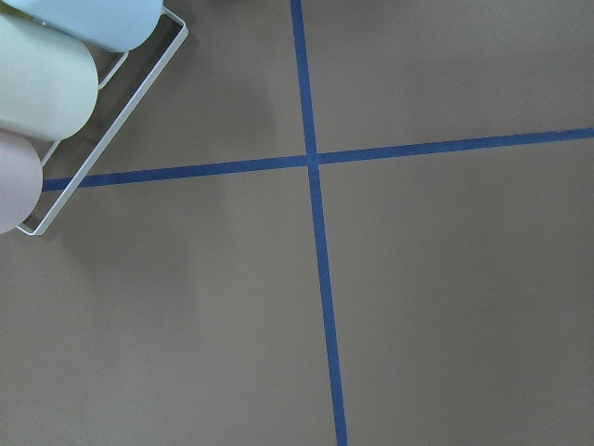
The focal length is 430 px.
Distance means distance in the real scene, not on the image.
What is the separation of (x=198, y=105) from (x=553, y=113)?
331 mm

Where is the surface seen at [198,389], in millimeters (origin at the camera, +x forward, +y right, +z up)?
(386, -89, -147)

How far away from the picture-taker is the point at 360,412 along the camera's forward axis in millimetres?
393

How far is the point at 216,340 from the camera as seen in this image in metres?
0.39

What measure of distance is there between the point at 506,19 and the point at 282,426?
0.43 metres

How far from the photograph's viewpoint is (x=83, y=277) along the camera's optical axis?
38.2 centimetres

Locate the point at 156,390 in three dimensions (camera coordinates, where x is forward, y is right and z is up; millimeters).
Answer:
(384, -126, -147)

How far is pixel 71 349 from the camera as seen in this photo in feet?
1.25

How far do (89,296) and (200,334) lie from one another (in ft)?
0.34

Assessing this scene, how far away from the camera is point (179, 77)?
15.32 inches

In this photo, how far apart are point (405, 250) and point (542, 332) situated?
5.95 inches

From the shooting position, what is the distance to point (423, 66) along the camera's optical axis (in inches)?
15.77

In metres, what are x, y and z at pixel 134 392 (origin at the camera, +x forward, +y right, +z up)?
(0.383, -0.145, -0.148)

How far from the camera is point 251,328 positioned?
1.278 feet

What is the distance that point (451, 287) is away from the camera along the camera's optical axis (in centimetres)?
39.9

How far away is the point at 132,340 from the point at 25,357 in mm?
94

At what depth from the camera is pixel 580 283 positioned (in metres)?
0.41

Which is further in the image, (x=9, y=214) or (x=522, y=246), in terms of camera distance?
(x=522, y=246)

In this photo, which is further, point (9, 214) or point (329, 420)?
point (329, 420)

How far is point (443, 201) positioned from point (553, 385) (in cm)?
20.1

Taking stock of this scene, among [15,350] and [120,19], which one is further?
[15,350]
